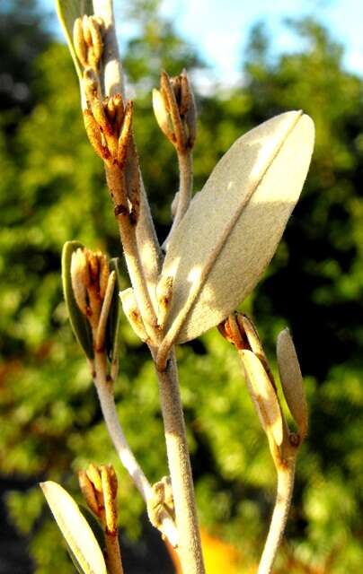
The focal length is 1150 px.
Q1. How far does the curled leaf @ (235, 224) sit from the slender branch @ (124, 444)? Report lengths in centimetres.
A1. 4.4 cm.

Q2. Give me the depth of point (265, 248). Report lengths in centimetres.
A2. 17.4 cm.

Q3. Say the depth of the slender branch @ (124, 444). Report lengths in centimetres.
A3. 19.3 cm.

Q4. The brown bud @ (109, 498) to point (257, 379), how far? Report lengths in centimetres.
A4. 3.0 cm.

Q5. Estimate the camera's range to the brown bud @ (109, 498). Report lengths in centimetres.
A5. 18.2 cm.

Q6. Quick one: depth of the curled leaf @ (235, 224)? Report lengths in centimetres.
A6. 17.6 cm.

